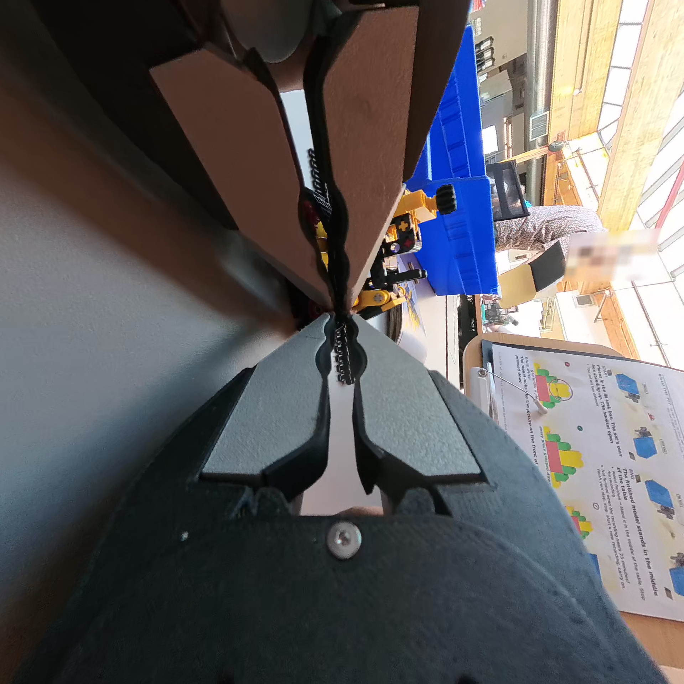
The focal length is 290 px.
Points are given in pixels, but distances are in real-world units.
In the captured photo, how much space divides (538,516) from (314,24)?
5.28 inches

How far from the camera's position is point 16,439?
0.064 meters

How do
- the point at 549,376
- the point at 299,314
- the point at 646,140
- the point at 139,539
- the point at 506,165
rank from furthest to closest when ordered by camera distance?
1. the point at 646,140
2. the point at 506,165
3. the point at 549,376
4. the point at 299,314
5. the point at 139,539

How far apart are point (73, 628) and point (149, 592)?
0.012 meters

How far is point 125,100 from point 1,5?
4.1 centimetres

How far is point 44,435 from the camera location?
0.068m

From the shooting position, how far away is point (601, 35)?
14.585 feet

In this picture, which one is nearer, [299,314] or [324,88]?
[324,88]

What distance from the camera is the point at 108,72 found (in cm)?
6.2

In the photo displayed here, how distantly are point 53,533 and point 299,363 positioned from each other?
7.2 centimetres

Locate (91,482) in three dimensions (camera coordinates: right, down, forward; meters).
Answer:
(-0.065, 0.037, 0.075)

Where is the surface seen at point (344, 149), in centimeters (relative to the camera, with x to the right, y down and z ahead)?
(0.1, -5.6, 8.4)

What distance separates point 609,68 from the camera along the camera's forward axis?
473.0 centimetres

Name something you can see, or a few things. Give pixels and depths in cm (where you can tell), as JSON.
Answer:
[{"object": "blue bin", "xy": [462, 207]}, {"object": "thin black toothed strip", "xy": [343, 361]}, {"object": "instruction sheet", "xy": [592, 462], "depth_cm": 34.8}]

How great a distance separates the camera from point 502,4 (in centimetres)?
453.0

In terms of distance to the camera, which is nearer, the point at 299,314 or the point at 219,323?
the point at 219,323

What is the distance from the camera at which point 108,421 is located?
0.079 metres

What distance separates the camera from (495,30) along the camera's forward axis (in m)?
4.752
